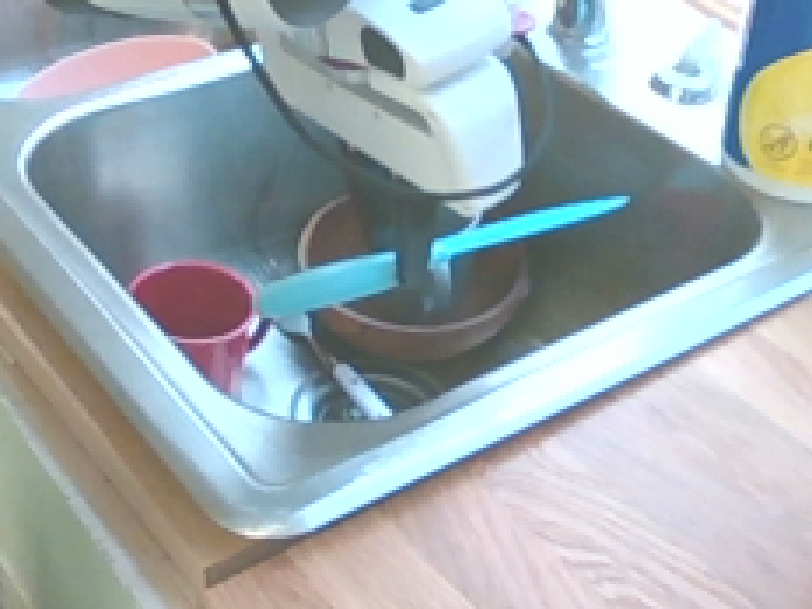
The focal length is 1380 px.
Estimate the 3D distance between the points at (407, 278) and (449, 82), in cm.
18.0
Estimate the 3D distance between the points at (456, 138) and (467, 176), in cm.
2.3
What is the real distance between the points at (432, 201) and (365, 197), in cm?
4.7
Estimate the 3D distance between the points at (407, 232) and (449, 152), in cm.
11.6
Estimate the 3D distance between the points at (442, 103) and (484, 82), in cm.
2.6
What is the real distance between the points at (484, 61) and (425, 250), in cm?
16.9
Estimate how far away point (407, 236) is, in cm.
80.7
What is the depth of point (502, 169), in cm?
70.9
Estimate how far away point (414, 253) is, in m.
0.822
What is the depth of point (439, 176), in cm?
72.6
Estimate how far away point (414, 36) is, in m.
0.677
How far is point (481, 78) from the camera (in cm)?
69.2
